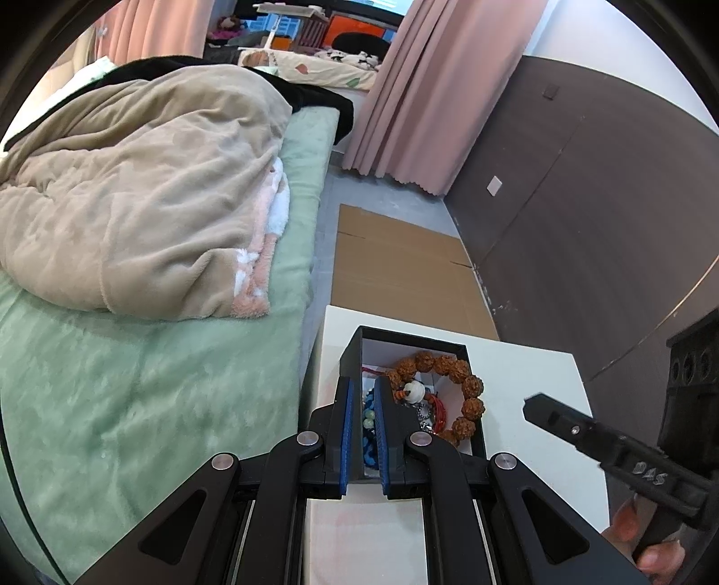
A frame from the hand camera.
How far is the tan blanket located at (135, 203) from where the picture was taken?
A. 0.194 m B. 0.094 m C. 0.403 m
A. 0.194 m

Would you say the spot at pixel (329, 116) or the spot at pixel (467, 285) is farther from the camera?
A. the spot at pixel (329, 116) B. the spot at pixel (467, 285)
B. the spot at pixel (467, 285)

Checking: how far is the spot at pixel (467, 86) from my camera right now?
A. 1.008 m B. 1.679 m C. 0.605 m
A. 1.008 m

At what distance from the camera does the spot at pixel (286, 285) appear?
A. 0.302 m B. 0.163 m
A. 0.302 m

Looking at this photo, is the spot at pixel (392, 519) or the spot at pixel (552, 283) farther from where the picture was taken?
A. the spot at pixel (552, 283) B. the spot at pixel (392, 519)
A. the spot at pixel (552, 283)

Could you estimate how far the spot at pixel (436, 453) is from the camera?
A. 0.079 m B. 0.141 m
A. 0.079 m

